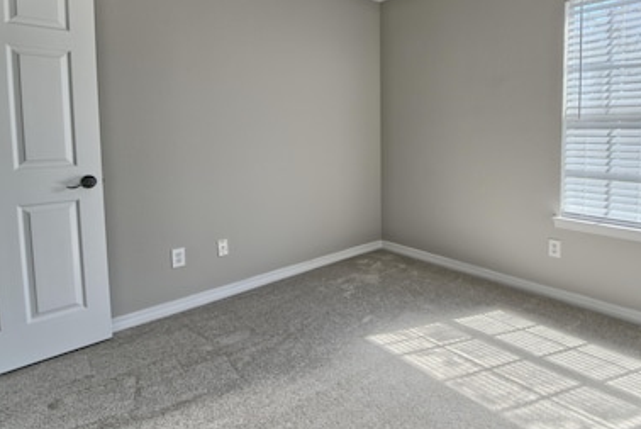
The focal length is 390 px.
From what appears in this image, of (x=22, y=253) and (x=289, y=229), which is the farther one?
(x=289, y=229)

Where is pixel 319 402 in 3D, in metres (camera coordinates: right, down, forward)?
(0.03, 0.82, 1.93)

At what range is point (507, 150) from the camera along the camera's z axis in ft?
9.05

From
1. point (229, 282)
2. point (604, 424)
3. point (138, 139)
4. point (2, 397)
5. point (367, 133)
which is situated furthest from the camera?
point (367, 133)

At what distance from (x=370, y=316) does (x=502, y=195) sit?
134 cm

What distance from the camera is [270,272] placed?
331cm

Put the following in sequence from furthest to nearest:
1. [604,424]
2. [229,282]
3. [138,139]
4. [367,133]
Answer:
[367,133] → [229,282] → [138,139] → [604,424]

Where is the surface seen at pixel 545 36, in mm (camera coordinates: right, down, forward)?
(1569, -1240, 2379)

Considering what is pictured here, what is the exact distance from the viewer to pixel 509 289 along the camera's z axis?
2897mm

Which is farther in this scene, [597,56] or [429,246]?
[429,246]

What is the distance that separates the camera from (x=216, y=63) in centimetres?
276

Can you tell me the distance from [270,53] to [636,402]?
3.04 m

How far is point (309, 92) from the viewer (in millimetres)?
3249

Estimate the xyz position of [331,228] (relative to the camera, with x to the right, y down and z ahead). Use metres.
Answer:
(0.14, 0.09, 3.65)

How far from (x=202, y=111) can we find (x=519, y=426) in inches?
100

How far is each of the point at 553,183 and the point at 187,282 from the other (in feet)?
8.59

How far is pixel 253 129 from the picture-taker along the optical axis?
119 inches

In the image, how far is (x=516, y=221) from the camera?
281 centimetres

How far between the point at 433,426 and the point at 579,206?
5.68ft

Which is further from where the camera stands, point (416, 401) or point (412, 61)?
point (412, 61)

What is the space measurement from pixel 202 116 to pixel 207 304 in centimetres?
131

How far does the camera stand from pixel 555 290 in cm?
266

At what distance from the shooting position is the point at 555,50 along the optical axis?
2.34m
